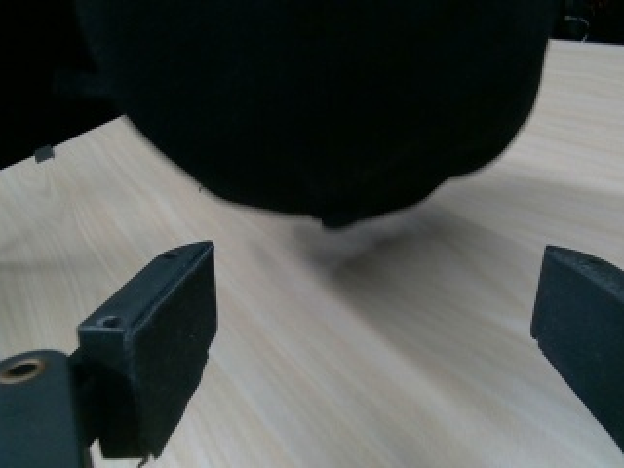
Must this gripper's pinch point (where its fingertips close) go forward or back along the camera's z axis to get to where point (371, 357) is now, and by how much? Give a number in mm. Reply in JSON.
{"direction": "forward", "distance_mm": 102}

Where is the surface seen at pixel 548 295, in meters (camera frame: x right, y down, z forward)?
(0.049, 0.013, 0.085)

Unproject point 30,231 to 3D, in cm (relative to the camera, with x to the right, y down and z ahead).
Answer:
(-26.8, -0.3, 41.5)

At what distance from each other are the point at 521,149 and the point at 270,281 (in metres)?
0.213

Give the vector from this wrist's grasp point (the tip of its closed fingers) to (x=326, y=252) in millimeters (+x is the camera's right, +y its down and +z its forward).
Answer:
(-4, 6, 172)

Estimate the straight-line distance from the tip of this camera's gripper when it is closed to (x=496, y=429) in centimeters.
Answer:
11.5

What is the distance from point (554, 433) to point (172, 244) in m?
0.278

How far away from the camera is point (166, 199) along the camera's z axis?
39.3 cm

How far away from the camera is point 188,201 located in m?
0.381

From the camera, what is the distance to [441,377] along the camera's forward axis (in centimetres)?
19.6

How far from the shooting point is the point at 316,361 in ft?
0.725

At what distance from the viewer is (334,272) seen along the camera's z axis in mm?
268

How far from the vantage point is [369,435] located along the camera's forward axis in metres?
0.185

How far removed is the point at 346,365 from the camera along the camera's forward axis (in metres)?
0.215

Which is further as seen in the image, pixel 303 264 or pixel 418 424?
pixel 303 264

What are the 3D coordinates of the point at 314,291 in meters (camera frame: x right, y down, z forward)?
(0.002, 0.035, 0.260)

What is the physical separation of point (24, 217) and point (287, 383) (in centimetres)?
37.1

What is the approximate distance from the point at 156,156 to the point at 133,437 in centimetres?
44.6

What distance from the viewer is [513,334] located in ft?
0.663

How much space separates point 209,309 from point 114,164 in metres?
0.457

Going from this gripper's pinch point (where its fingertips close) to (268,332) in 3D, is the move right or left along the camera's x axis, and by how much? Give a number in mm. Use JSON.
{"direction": "left", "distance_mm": 39}

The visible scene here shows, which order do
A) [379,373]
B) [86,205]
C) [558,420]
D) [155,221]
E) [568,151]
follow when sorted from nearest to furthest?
[558,420]
[379,373]
[568,151]
[155,221]
[86,205]

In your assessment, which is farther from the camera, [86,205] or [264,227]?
[86,205]

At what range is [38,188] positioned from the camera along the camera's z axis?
1.605 feet

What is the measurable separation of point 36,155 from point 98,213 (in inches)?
9.67

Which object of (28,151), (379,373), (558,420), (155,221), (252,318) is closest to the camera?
(558,420)
